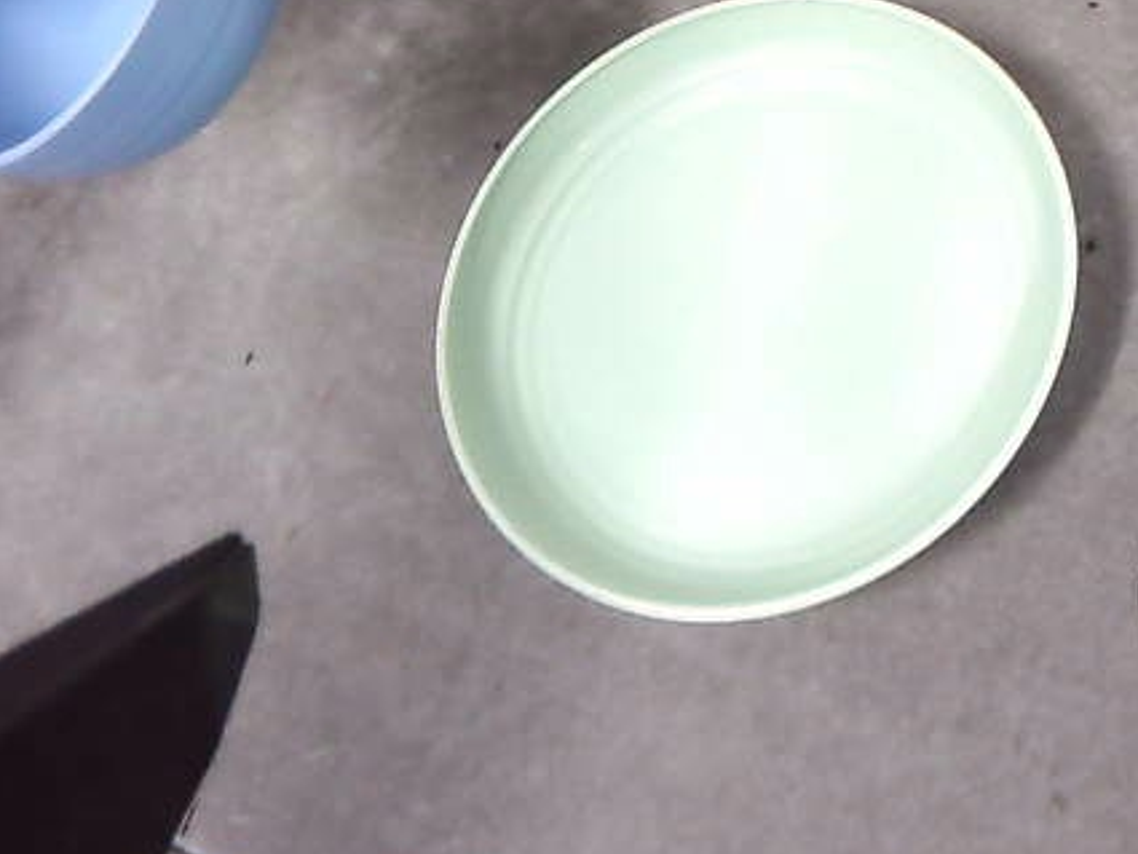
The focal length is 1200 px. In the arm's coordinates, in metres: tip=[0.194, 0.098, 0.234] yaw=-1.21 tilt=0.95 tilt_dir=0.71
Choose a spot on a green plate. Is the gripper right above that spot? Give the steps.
Green plate: pixel (759, 298)
Going straight down, the gripper lands at: (1067, 789)
Offset right in the picture ≈ -0.072 m
Offset up in the picture ≈ 0.141 m
Picture right, in the arm's axes = (cos(yaw), sin(yaw)) = (cos(-1.21), sin(-1.21)) = (0.353, -0.936)
Picture up, in the arm's axes = (-sin(yaw), cos(yaw)) = (0.936, 0.353)
Move = offset right × picture right + offset up × picture up = -0.072 × (0.353, -0.936) + 0.141 × (0.936, 0.353) = (0.107, 0.117) m
New position = tip + move = (0.194, 0.098) + (0.107, 0.117) = (0.301, 0.215) m
Length of the move = √(0.107² + 0.117²) = 0.159 m
Lined up (within 0.02 m)? 0.159 ≥ 0.02, so no
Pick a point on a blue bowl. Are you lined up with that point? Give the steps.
Blue bowl: pixel (30, 70)
Going straight down, the gripper lands at: (1067, 789)
Offset right in the picture ≈ -0.265 m
Offset up in the picture ≈ 0.202 m
Picture right, in the arm's axes = (cos(yaw), sin(yaw)) = (cos(-1.21), sin(-1.21)) = (0.353, -0.936)
Picture up, in the arm's axes = (-sin(yaw), cos(yaw)) = (0.936, 0.353)
Move = offset right × picture right + offset up × picture up = -0.265 × (0.353, -0.936) + 0.202 × (0.936, 0.353) = (0.096, 0.319) m
New position = tip + move = (0.194, 0.098) + (0.096, 0.319) = (0.290, 0.417) m
Length of the move = √(0.096² + 0.319²) = 0.333 m
Lined up (within 0.02 m)? 0.333 ≥ 0.02, so no
